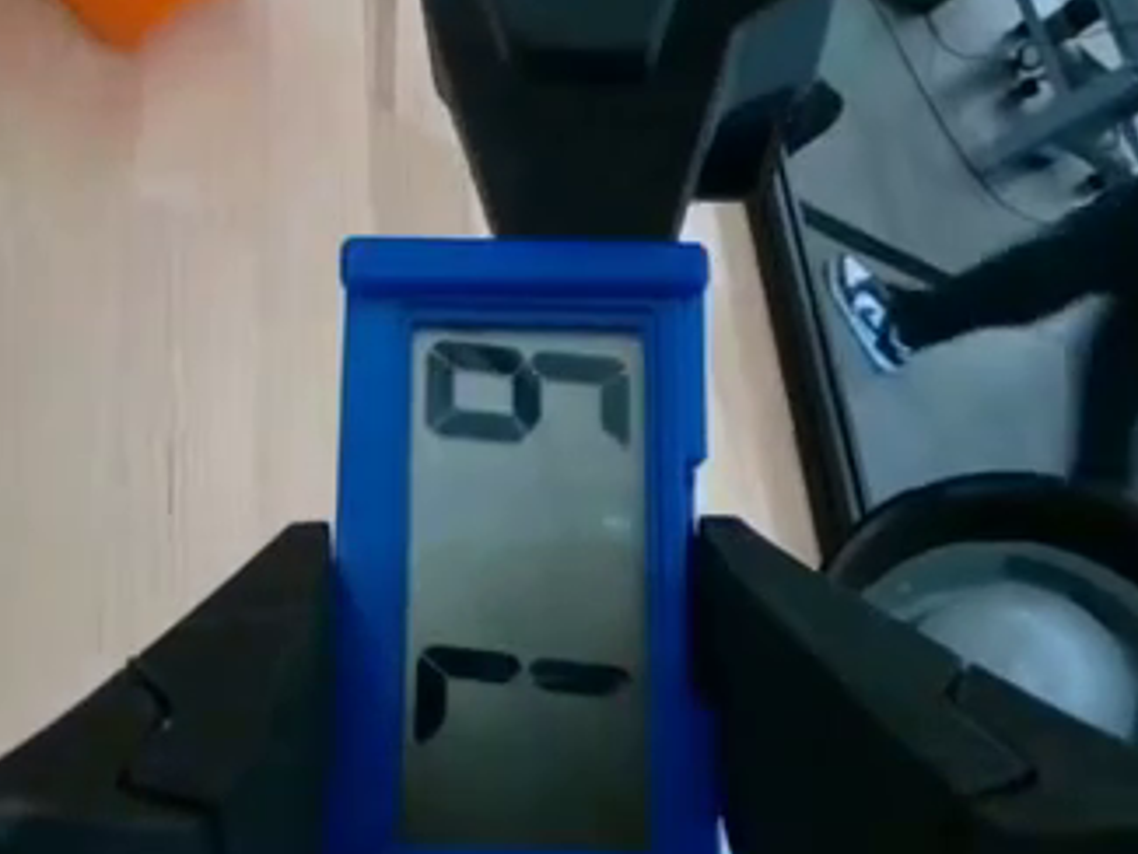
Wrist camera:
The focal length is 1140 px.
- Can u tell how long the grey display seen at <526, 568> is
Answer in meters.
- 0.044 meters
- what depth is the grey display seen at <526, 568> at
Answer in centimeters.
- 9.9 centimeters
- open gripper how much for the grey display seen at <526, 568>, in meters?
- 0.020 meters
